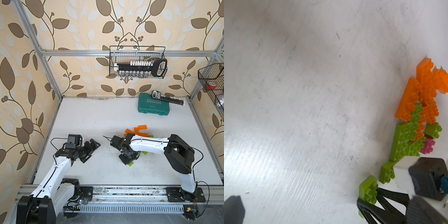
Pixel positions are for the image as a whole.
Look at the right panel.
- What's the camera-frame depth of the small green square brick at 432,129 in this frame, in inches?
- Around 15.8 inches.
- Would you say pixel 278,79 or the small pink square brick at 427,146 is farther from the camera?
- The small pink square brick at 427,146.
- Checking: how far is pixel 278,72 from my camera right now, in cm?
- Around 12.9 centimeters.
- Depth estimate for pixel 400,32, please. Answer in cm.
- Around 22.6 centimeters.
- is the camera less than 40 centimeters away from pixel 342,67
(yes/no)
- Yes.
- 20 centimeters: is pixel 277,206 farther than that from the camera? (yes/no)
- No.
